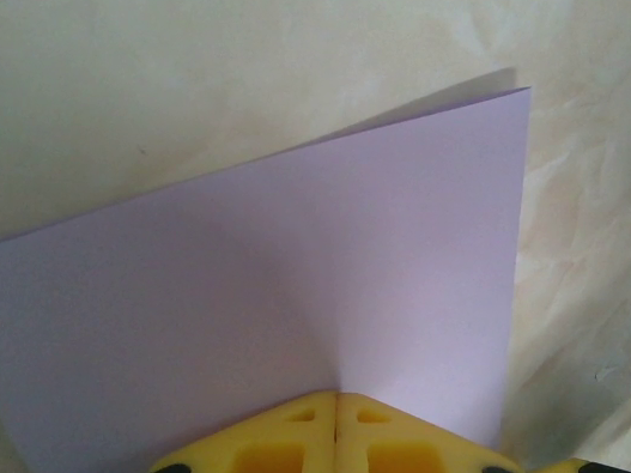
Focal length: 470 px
Input: Estimate depth: the paper at (315, 265).
Options: 3.7 centimetres | 7.9 centimetres
Output: 7.9 centimetres
Input: Find the distance between the surface at (538, 302) and the camera.
Options: 19.4 centimetres | 12.4 centimetres
Output: 12.4 centimetres
Input: Of the surface at (586, 91) and the surface at (279, 65), which lies nearer to the camera?
Options: the surface at (279, 65) | the surface at (586, 91)
Output: the surface at (279, 65)
Input: What's the 3D distance the surface at (65, 84) to the paper at (315, 265)?
Options: 4.4 centimetres | 2.2 centimetres
Output: 4.4 centimetres
Input: What's the camera depth reading for the surface at (291, 123)?
Options: 11.6 centimetres | 6.9 centimetres | 4.1 centimetres | 2.4 centimetres
Output: 6.9 centimetres
Input: Compare the depth of the surface at (65, 84) and the surface at (325, 325); which is closer to the camera?
Options: the surface at (65, 84) | the surface at (325, 325)
Output: the surface at (65, 84)
